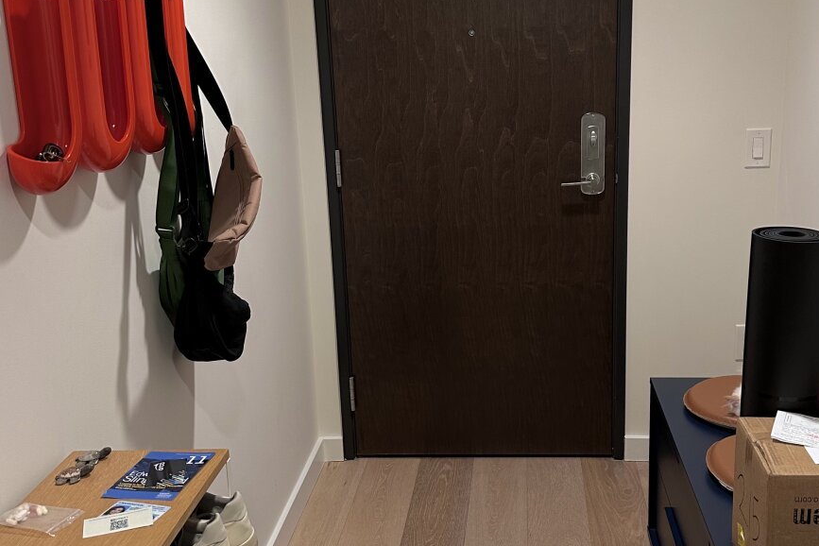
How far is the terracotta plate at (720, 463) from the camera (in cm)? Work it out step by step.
Endpoints: (730, 434), (728, 492)
Physical size ~ 12.8 cm
Size in pixels = sqrt((730 - 728)**2 + (492 - 434)**2) = 58 px
Focal length ~ 960 px
Distance from the camera = focal length * physical size / size in pixels = 960 * 12.8 / 58 = 211.9 cm
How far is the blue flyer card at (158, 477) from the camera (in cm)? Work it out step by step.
Endpoints: (103, 496), (213, 454)
Physical size ~ 17.8 cm
Size in pixels = sqrt((213 - 103)**2 + (496 - 454)**2) = 118 px
Distance from the camera = focal length * physical size / size in pixels = 960 * 17.8 / 118 = 144.8 cm
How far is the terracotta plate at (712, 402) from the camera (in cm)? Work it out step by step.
Endpoints: (682, 401), (739, 401)
Physical size ~ 14.7 cm
Size in pixels = 739 - 682 = 57 px
Distance from the camera = focal length * physical size / size in pixels = 960 * 14.7 / 57 = 247.6 cm
